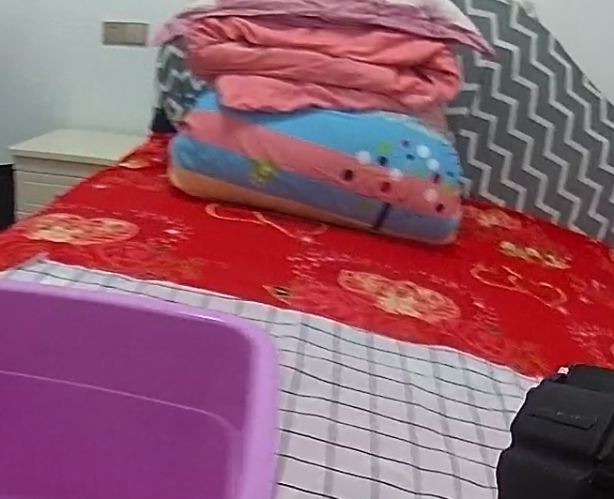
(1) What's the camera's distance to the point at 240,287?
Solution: That's 86.0 centimetres.
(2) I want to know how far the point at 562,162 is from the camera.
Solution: Around 177.3 centimetres.
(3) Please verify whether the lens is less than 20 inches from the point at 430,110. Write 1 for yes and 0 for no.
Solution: 0
